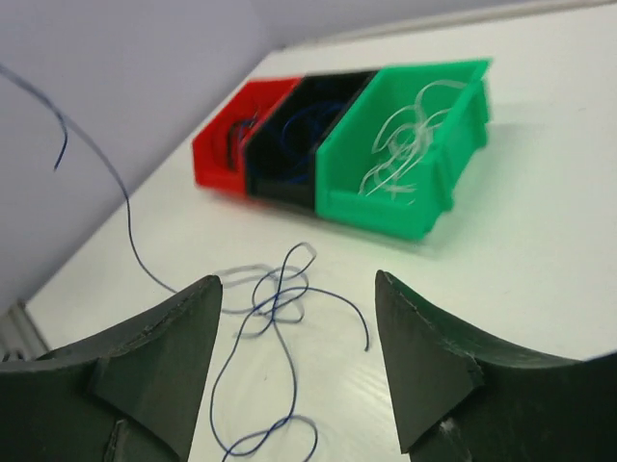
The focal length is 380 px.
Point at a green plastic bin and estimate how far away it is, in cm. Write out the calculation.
Position in the image: (345, 158)
Opposite edges: (321, 145), (475, 150)
Size in the image = √((475 - 321)² + (150 - 145)²) = 154 px
Actual size ≈ 15.6 cm
Depth = focal length · actual size / size in the image = 380 · 15.6 / 154 = 38.5 cm
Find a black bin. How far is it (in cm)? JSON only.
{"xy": [280, 153], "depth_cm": 49.0}
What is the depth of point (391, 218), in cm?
34.4
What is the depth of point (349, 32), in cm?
75.4
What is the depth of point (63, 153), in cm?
63.3
